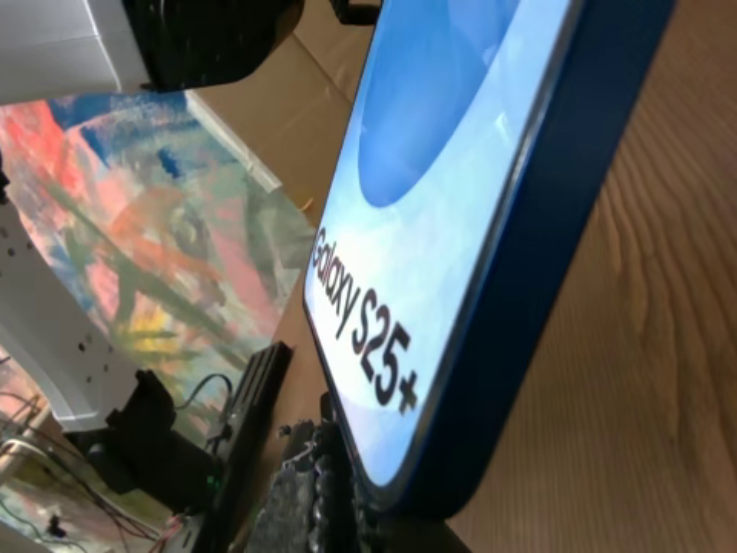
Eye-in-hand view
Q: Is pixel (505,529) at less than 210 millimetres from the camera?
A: nope
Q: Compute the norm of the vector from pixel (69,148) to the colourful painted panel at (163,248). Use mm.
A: around 277 millimetres
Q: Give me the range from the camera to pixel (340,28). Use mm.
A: around 742 millimetres
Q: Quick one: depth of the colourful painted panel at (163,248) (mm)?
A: around 1090 millimetres
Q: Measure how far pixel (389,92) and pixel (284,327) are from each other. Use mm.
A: around 656 millimetres
